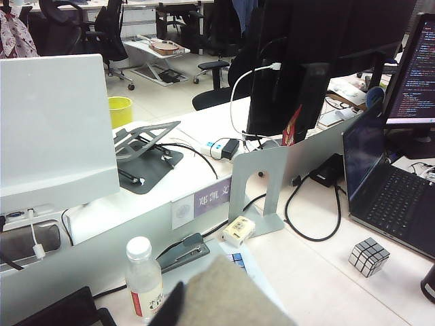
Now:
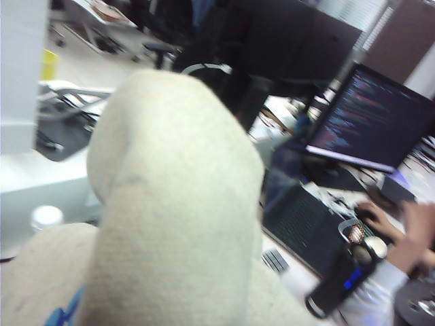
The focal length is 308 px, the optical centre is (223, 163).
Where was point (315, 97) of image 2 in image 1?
[385, 64]
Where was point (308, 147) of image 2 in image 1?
[388, 120]
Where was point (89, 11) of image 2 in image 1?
[148, 51]
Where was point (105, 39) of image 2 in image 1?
[167, 71]
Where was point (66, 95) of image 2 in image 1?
[139, 134]
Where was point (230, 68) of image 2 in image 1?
[279, 64]
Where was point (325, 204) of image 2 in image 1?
[423, 178]
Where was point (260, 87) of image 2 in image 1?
[317, 73]
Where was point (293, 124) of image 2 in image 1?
[365, 100]
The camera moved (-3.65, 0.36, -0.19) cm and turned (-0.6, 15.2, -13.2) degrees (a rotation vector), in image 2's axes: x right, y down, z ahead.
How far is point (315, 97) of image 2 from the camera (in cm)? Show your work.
In image 1: (385, 64)
Lens distortion: small
Without the rotation = (385, 64) rotated by (0.6, -15.2, 13.2) degrees = (309, 98)
Parallax in x = 309 - 315 = -6 px, too small to triangulate
Depth by eye ≈ 139.6 cm
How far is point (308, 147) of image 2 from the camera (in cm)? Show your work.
In image 1: (388, 120)
Lens distortion: small
Without the rotation = (388, 120) rotated by (0.6, -15.2, 13.2) degrees = (300, 147)
Parallax in x = 300 - 308 = -8 px, too small to triangulate
Depth by eye ≈ 121.4 cm
